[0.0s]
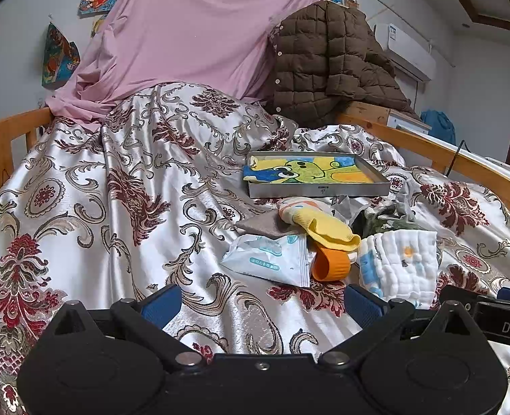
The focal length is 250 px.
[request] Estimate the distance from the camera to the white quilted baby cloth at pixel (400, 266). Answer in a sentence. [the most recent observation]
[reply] The z-distance from the camera to the white quilted baby cloth at pixel (400, 266) is 10.9 inches.
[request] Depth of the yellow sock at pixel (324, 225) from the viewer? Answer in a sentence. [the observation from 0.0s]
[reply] Measured from the camera, the yellow sock at pixel (324, 225) is 12.8 inches away.
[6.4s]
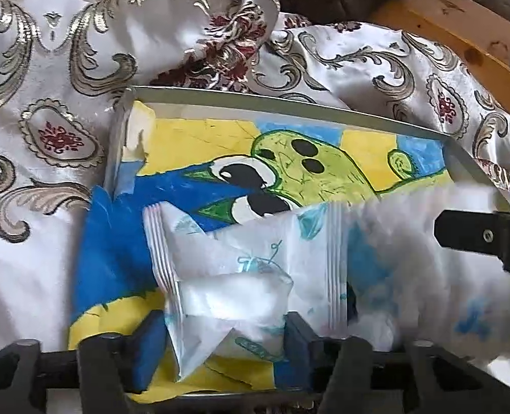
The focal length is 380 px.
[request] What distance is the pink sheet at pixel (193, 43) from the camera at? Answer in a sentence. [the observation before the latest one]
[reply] Relative to the camera, the pink sheet at pixel (193, 43) sits at a depth of 37.8 inches.
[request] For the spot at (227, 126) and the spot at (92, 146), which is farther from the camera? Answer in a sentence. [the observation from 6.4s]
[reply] In terms of distance to the camera, between the spot at (227, 126) and the spot at (92, 146) the larger belongs to the spot at (227, 126).
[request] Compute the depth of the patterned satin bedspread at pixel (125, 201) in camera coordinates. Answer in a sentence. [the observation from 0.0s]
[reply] The distance from the camera to the patterned satin bedspread at pixel (125, 201) is 12.0 inches.
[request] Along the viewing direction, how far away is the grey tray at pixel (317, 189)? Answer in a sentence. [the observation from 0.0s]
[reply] Along the camera's viewing axis, the grey tray at pixel (317, 189) is 21.9 inches out.
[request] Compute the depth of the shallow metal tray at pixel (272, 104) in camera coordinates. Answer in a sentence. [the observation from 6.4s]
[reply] The depth of the shallow metal tray at pixel (272, 104) is 13.3 inches.
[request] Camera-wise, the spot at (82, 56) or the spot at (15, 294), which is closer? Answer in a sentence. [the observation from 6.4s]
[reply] Of the spot at (82, 56) and the spot at (15, 294), nearest the camera position is the spot at (15, 294).
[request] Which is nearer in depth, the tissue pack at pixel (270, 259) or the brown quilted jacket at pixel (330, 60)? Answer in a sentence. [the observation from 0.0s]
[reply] Of the tissue pack at pixel (270, 259) and the brown quilted jacket at pixel (330, 60), the shallower in depth is the tissue pack.
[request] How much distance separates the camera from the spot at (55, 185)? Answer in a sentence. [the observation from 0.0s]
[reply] Seen from the camera, the spot at (55, 185) lies at a depth of 10.3 inches.
